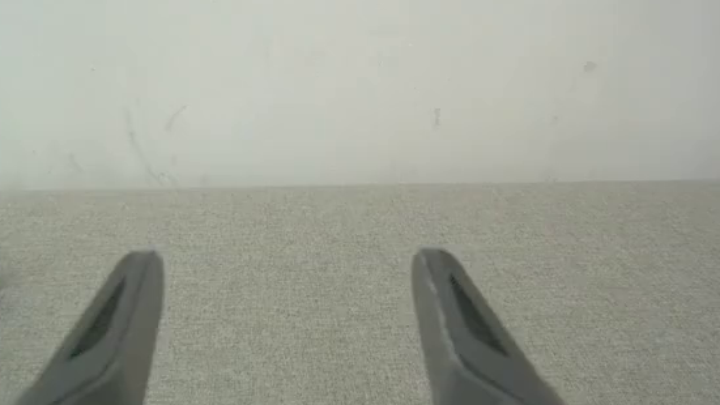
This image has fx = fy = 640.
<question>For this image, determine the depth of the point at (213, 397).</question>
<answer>Close to 26.7 cm.</answer>
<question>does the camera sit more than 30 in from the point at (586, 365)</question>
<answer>No.</answer>
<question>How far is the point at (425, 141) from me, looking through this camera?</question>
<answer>That's 58.1 cm.</answer>
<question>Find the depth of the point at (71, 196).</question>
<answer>41.6 cm or so.</answer>
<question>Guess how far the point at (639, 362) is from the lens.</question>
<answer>That's 30.1 cm.</answer>
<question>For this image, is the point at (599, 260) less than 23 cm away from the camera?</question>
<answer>No.</answer>
